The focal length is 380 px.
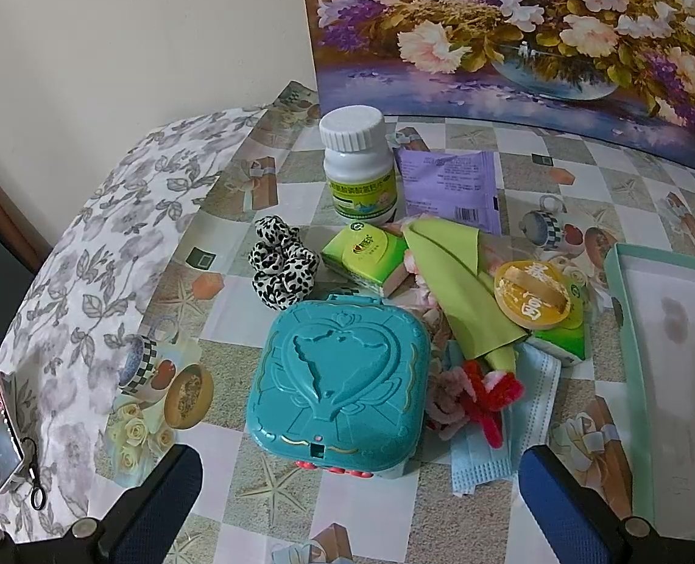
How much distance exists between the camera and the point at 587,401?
213 mm

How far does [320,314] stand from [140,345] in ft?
0.629

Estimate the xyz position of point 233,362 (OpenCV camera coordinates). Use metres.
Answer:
(-0.089, 0.060, 0.275)

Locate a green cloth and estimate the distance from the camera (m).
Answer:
(460,287), 0.222 m

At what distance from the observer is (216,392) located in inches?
10.25

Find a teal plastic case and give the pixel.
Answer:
[338,379]

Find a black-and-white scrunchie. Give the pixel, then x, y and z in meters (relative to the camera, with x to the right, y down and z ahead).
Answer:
(279,266), at (-0.055, -0.013, 0.297)

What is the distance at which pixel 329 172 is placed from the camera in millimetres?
303

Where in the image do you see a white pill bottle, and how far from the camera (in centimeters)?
(360, 165), 28.7 centimeters

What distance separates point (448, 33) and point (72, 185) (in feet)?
3.248

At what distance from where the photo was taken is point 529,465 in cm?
9.2

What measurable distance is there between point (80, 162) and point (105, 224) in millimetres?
514

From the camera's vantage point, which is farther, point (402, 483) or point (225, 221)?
point (225, 221)

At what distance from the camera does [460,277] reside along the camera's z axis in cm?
22.7

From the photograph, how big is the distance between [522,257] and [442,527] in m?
0.225

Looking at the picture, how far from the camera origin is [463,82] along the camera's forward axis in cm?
41.6

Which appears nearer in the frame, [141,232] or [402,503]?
[402,503]

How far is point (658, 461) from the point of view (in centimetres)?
17.0

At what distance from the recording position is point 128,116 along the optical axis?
63.7 centimetres

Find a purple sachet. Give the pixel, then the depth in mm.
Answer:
(452, 184), 264 mm

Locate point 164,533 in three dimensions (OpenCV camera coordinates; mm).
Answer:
(-48, 62, 71)

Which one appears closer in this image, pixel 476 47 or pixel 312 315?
pixel 312 315

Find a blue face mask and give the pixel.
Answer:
[506, 421]
